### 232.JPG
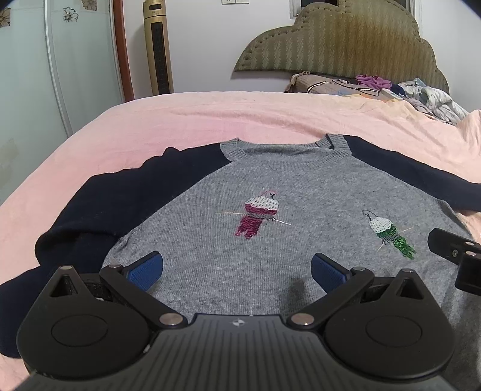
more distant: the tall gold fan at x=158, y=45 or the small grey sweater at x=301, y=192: tall gold fan
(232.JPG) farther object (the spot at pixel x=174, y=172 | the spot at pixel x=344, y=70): spot at pixel x=344, y=70
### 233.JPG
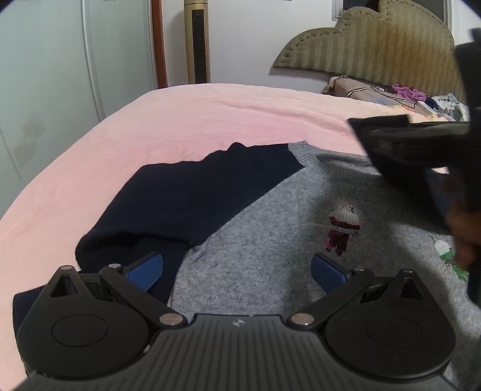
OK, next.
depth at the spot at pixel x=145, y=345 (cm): 4.7
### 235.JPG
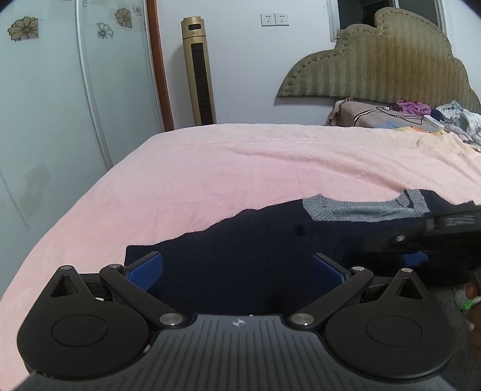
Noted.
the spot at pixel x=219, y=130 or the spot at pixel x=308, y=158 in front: spot at pixel x=308, y=158
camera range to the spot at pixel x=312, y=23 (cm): 103.9
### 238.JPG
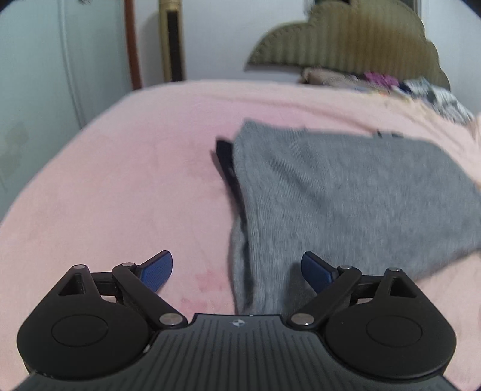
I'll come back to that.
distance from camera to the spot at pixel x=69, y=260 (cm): 16.6
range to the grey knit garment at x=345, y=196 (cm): 19.9
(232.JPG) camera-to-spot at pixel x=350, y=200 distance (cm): 24.6
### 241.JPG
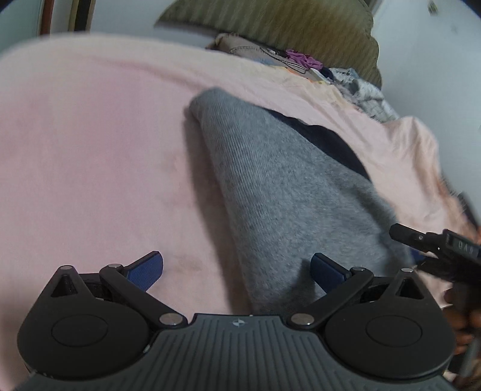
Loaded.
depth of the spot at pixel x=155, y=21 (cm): 93.4
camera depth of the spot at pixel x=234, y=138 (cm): 19.5
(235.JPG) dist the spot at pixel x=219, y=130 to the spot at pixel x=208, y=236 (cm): 45.8
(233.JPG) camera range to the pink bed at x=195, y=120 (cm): 39.1
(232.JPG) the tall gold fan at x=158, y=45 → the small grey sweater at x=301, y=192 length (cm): 124.5
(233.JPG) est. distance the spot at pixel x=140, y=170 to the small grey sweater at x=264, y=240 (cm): 17.5
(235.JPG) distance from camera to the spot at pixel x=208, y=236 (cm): 26.7
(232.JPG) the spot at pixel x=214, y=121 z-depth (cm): 42.4
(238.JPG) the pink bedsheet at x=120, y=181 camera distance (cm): 25.4
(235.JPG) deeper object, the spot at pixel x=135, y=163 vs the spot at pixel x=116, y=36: spot at pixel x=116, y=36
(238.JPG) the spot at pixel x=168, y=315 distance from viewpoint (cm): 6.2
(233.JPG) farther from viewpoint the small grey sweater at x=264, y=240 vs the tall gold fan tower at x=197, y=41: tall gold fan tower
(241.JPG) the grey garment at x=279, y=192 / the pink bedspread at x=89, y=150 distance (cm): 18.4
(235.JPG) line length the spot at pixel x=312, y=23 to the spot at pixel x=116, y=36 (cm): 115.1
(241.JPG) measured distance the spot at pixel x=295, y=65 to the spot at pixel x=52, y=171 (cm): 130.5
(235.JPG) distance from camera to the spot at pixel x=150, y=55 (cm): 113.9
